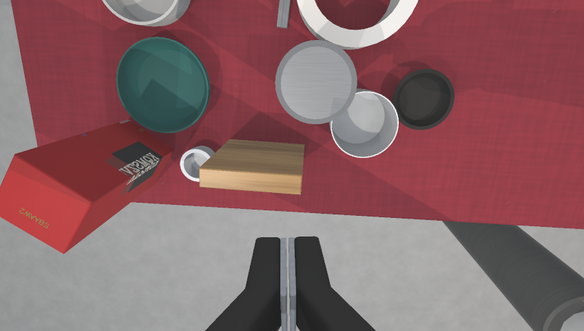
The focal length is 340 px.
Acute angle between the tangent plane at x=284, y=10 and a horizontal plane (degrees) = 0
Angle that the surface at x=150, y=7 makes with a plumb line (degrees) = 90
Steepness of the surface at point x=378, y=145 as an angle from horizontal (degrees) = 89
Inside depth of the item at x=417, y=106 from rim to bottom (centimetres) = 1.0
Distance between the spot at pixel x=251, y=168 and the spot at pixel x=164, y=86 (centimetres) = 15.0
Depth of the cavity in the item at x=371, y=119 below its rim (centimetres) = 4.9
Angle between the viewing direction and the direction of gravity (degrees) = 17
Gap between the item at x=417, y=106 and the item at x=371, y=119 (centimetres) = 0.6
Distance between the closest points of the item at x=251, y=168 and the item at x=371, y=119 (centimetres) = 3.2
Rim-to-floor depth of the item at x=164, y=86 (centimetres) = 2.2
